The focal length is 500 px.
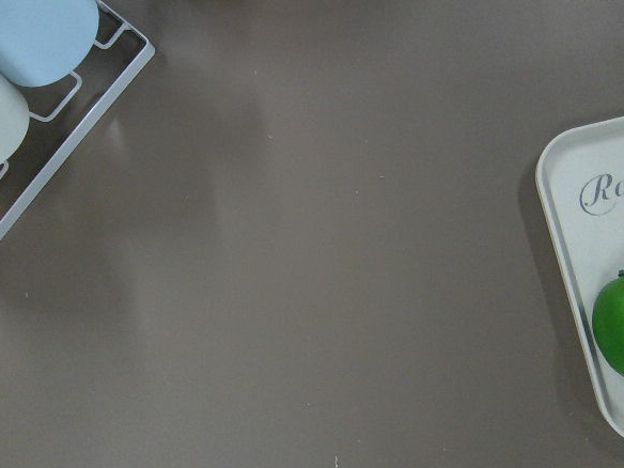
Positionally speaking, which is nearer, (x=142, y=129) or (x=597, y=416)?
(x=597, y=416)

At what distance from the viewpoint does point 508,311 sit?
35.6 centimetres

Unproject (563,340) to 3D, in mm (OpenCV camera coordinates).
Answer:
(176, 75, 351)

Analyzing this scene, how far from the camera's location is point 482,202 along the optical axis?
0.36m

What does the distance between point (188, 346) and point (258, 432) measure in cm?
8.1

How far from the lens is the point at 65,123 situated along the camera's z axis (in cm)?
39.2

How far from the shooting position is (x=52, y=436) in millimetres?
368

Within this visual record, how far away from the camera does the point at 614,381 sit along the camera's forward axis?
0.34 meters

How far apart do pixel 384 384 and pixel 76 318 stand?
0.24 meters

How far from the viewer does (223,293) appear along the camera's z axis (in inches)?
14.60

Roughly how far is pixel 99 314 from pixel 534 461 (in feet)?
1.09

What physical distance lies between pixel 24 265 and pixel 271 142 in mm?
217

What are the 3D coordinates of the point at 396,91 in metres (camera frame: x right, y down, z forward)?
(0.064, -0.108, 0.379)

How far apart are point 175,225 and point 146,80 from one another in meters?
0.12

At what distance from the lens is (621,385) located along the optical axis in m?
0.34

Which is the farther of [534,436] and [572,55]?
[572,55]

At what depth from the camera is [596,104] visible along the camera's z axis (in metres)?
0.37

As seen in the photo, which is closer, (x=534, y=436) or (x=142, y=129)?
(x=534, y=436)

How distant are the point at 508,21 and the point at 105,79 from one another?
314 mm

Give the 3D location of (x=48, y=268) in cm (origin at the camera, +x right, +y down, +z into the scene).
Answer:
(-20.5, 2.7, 38.2)

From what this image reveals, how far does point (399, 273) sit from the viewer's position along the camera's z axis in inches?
14.32
